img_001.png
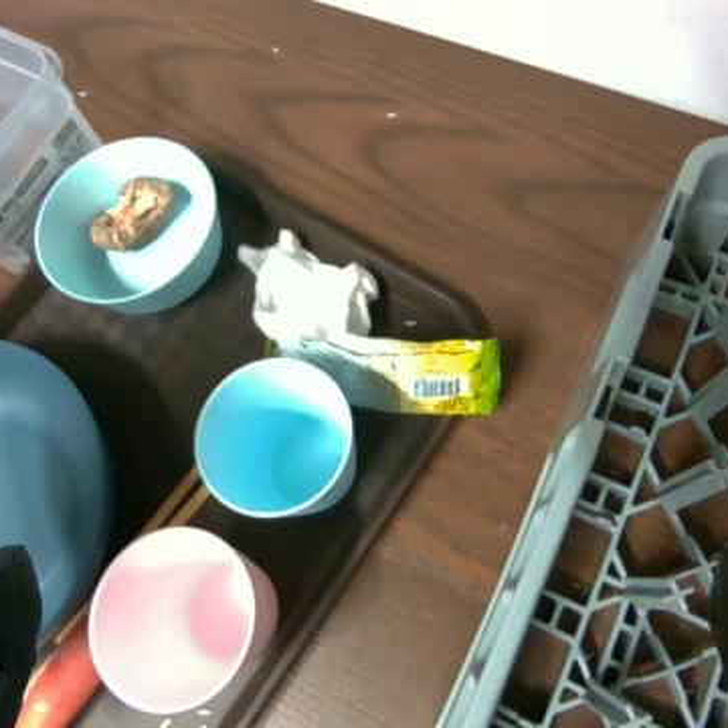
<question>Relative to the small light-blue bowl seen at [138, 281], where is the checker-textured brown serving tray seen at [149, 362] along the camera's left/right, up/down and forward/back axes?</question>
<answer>Right 1.4 centimetres, down 5.5 centimetres, back 1.9 centimetres.</answer>
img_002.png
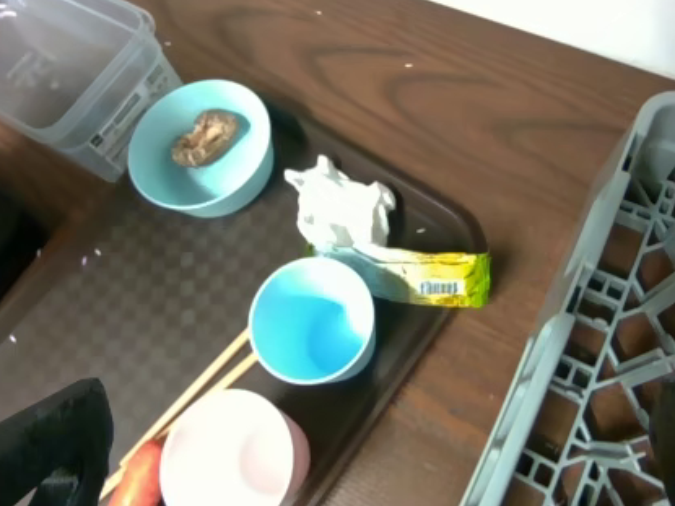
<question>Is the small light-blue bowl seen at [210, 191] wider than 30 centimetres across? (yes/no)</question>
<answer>No.</answer>
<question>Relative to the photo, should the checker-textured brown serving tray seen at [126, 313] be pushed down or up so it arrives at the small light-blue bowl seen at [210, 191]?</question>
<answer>Up.</answer>
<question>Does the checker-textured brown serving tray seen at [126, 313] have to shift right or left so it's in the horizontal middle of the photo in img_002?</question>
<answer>Right.</answer>
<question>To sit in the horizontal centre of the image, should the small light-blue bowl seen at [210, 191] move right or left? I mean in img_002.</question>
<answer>Right.</answer>
